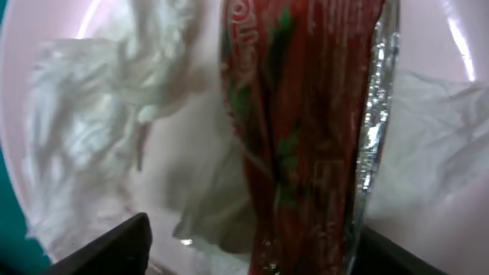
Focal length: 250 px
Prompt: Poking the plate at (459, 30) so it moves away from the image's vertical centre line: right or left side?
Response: Left

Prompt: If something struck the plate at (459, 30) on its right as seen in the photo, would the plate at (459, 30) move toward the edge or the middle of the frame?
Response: The middle

